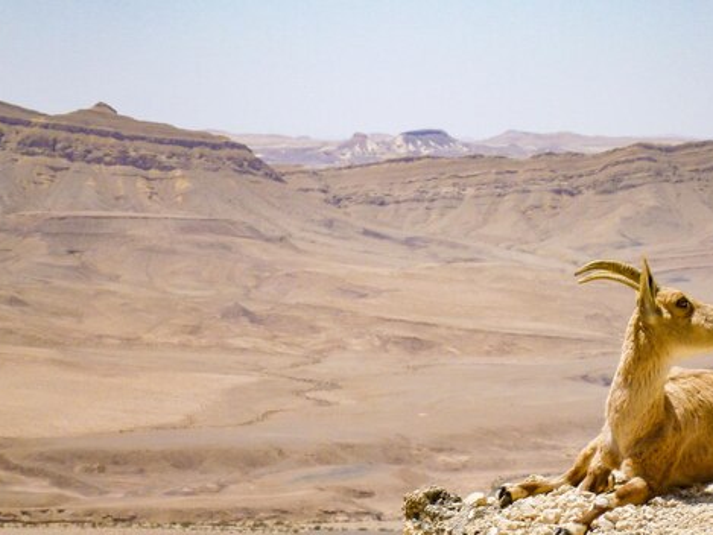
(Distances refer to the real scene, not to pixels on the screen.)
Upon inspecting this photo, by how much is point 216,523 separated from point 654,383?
23543mm

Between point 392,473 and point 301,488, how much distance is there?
3.52 m

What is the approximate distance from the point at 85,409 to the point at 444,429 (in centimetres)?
1353

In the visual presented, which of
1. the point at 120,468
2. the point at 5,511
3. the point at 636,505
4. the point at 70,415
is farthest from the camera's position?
the point at 70,415

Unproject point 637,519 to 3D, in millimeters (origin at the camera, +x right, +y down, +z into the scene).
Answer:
(1466, 1312, 6174)

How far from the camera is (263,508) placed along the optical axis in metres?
31.2

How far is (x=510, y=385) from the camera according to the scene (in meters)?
53.0

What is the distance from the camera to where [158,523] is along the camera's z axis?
95.1ft

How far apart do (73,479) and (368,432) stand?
36.2ft

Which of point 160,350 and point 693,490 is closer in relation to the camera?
point 693,490

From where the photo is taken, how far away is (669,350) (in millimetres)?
7027

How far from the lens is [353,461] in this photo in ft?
126

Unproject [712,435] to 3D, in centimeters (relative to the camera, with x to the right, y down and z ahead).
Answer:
(218, 103, 723)

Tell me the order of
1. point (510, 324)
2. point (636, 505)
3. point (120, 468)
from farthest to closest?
1. point (510, 324)
2. point (120, 468)
3. point (636, 505)

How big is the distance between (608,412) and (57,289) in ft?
236

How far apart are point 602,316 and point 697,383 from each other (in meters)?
69.1

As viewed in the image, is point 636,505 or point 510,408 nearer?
point 636,505

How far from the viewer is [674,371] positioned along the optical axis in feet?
26.3

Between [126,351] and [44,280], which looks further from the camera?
[44,280]

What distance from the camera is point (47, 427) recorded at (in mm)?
42359

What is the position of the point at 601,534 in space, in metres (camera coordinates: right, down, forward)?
(1.25, 1.36, 6.05)

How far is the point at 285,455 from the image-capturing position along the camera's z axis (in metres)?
38.7

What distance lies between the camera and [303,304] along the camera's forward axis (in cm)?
7569
